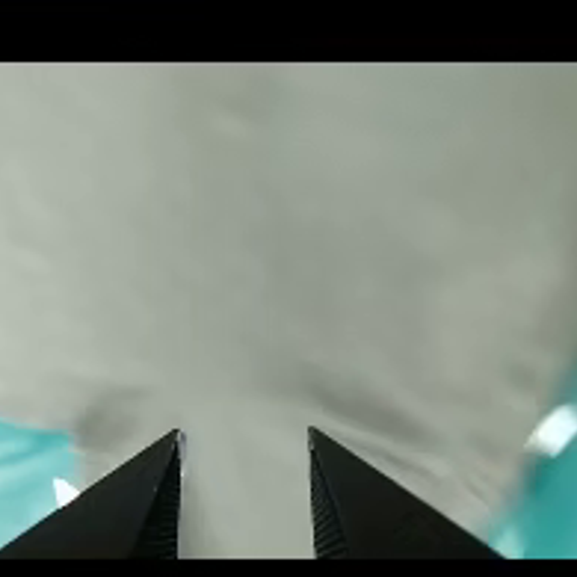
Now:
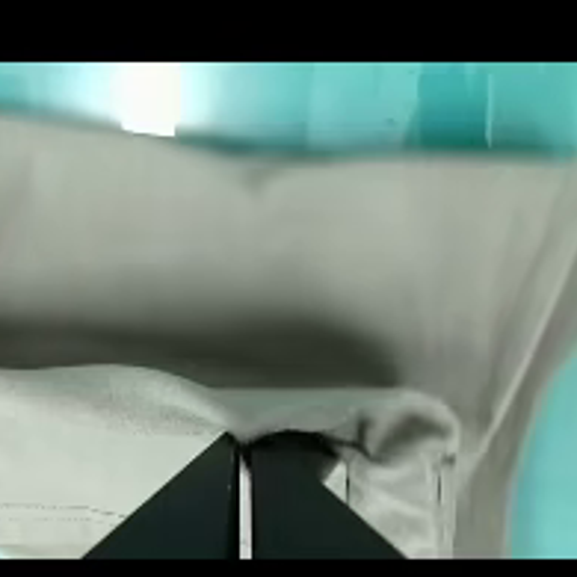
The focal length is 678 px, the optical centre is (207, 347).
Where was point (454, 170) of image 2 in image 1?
out of view
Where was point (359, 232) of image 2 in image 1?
out of view
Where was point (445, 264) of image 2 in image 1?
out of view
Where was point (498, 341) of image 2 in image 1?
out of view
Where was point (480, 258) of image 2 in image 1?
out of view
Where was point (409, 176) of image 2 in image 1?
out of view
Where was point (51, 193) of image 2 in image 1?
out of view
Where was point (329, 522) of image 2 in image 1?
on the gripper
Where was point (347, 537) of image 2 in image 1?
on the gripper
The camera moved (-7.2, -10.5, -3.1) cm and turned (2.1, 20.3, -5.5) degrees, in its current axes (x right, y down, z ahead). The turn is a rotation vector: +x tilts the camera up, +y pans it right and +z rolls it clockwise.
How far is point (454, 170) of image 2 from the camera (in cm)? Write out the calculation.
Match in image 1: out of view, so can't triangulate
Depth by eye: about 23.0 cm
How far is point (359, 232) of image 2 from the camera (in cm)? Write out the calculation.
Match in image 1: out of view, so can't triangulate
Depth by eye: about 24.1 cm
